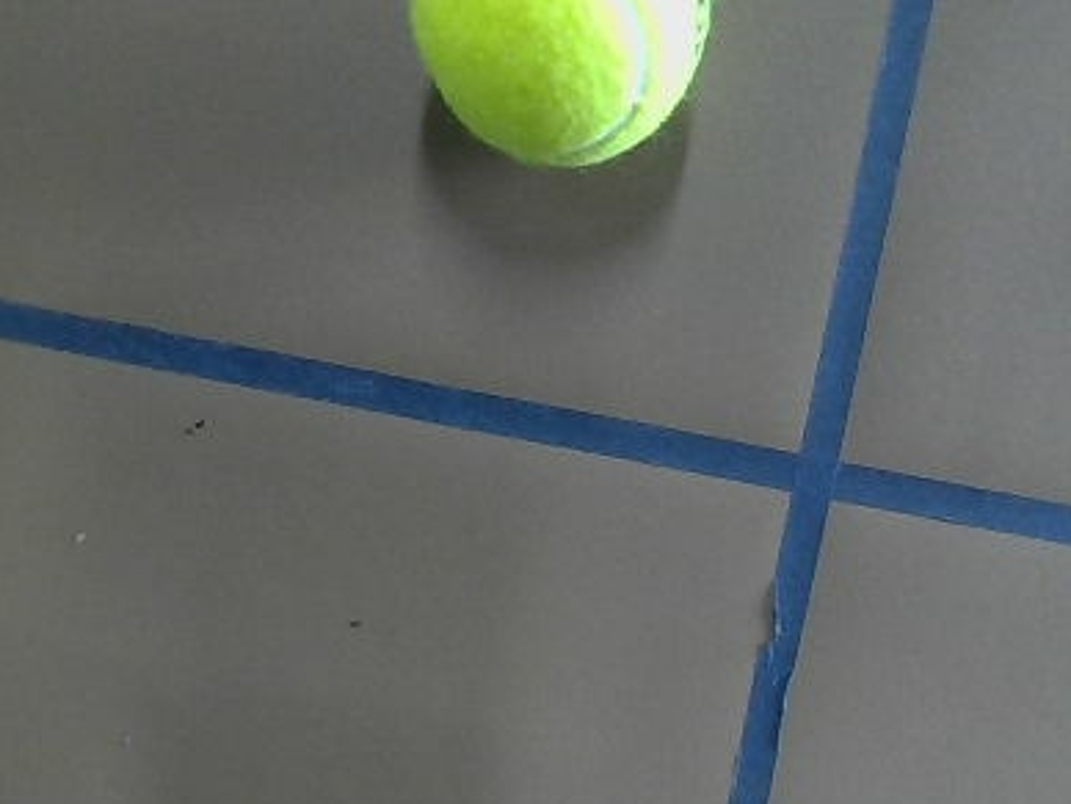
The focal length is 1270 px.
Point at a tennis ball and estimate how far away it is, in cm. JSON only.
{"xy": [561, 23], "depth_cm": 26.4}
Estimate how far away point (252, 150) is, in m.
0.328
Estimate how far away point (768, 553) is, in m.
0.333
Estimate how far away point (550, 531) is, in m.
0.333
